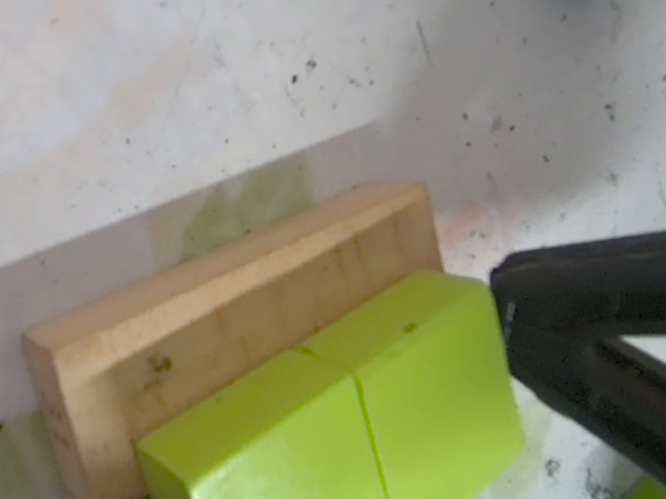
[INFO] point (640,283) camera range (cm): 11.4
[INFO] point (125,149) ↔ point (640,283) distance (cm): 7.9
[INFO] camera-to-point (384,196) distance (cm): 12.9
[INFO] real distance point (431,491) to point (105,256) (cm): 6.0
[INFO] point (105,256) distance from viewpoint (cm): 10.6
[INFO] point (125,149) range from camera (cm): 10.7
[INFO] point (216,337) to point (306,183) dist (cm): 3.9
